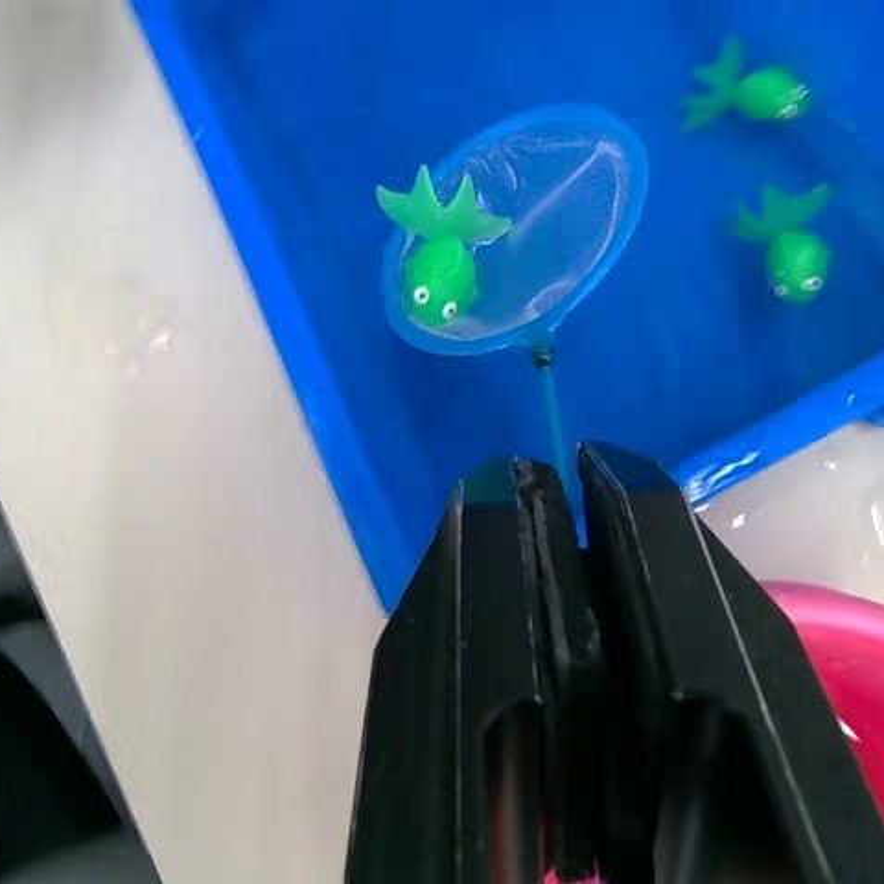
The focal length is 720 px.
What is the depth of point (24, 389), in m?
0.29
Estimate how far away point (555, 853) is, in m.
0.06
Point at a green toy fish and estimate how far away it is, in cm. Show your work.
Pixel: (439, 271)
Opposite edges: (416, 250), (509, 221)
Span in pixels = √((509 - 416)² + (250 - 221)²) = 97 px
True span ≈ 2.6 cm
Depth = focal length · true span / span in pixels = 720 · 2.6 / 97 = 19.3 cm
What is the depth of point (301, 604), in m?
0.24
